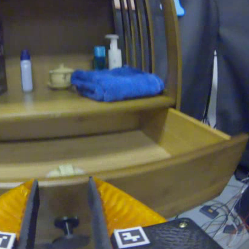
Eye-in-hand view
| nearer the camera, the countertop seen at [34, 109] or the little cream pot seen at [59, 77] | The countertop. |
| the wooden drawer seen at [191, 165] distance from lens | 22 cm. |
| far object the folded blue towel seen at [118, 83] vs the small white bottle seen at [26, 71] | The small white bottle. |
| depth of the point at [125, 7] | 57 cm. |
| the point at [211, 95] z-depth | 130 cm. |
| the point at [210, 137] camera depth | 33 cm. |
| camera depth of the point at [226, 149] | 25 cm. |
